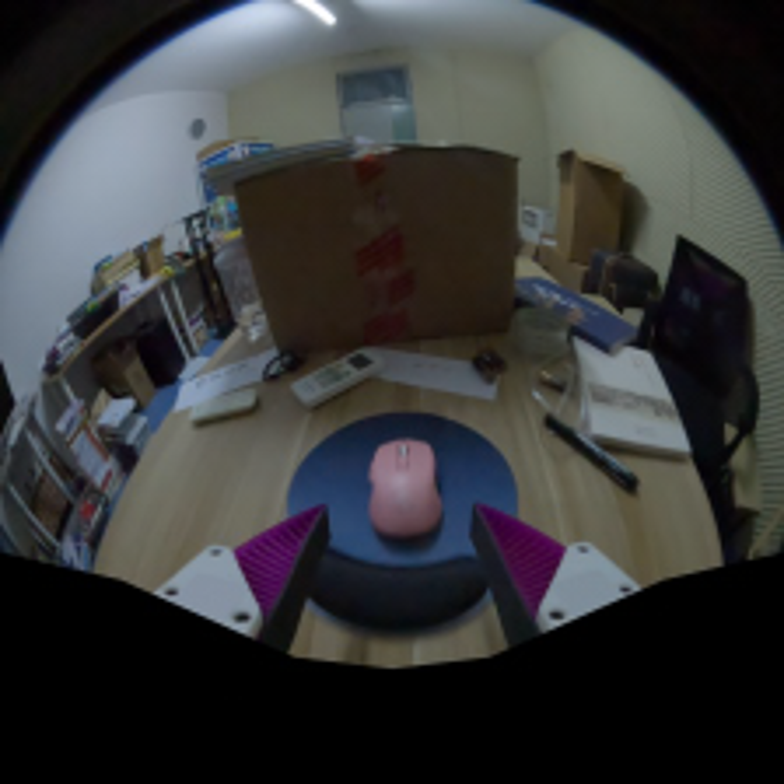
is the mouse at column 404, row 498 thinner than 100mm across yes
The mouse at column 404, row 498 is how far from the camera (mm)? The depth is 248mm.
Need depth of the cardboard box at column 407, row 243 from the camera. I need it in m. Somewhere near 0.408m.
